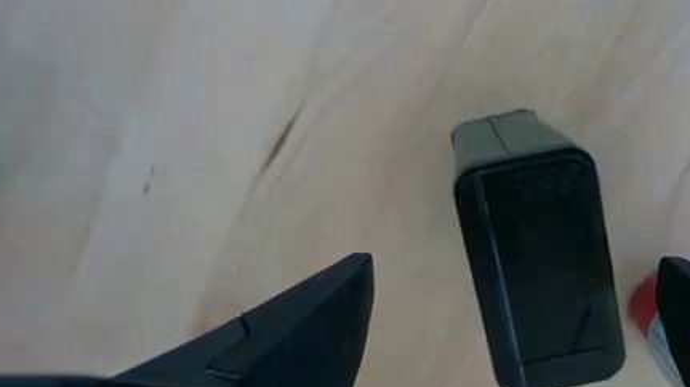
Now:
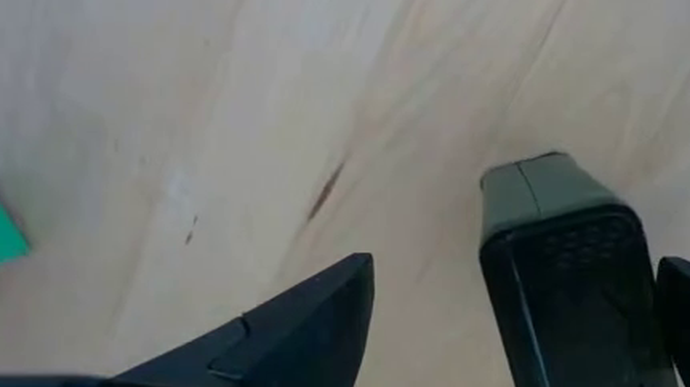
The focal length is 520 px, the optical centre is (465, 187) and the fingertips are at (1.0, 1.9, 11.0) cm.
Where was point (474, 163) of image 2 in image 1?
[423, 110]
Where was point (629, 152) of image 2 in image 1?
[568, 101]
